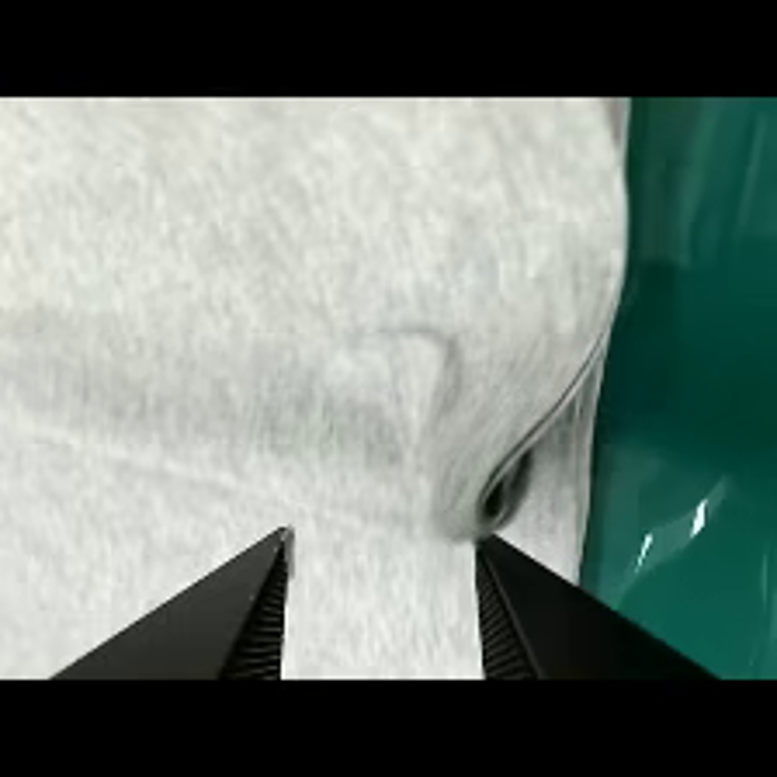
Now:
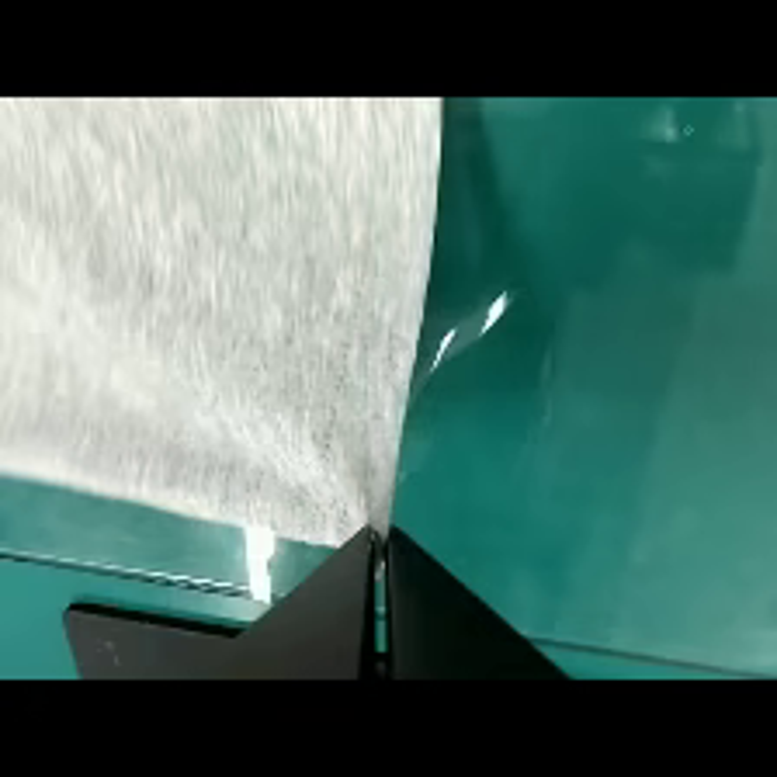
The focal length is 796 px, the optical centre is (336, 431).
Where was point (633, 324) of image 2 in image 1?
out of view
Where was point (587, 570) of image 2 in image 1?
out of view
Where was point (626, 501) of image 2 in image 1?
out of view
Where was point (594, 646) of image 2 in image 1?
out of view
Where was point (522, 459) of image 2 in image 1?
out of view
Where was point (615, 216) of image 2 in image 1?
out of view
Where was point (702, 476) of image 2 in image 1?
out of view
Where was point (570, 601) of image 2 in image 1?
out of view
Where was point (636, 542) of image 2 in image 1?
out of view
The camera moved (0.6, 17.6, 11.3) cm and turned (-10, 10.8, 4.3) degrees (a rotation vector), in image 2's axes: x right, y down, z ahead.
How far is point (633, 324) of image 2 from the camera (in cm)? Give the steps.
In image 1: out of view, so can't triangulate
Depth by eye ≈ 18.3 cm
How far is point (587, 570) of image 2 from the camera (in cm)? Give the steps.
In image 1: out of view, so can't triangulate
Depth by eye ≈ 22.9 cm
